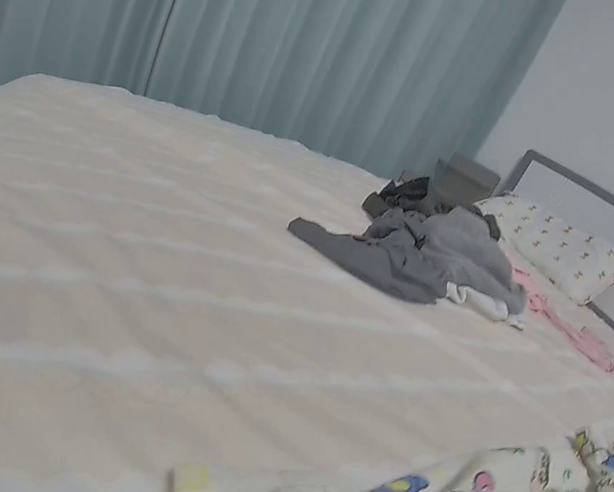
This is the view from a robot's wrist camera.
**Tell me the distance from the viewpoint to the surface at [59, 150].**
0.425 m

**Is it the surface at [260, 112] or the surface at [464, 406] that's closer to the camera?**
the surface at [464, 406]

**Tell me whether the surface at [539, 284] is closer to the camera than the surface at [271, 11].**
yes

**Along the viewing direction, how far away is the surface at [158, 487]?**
0.129 m

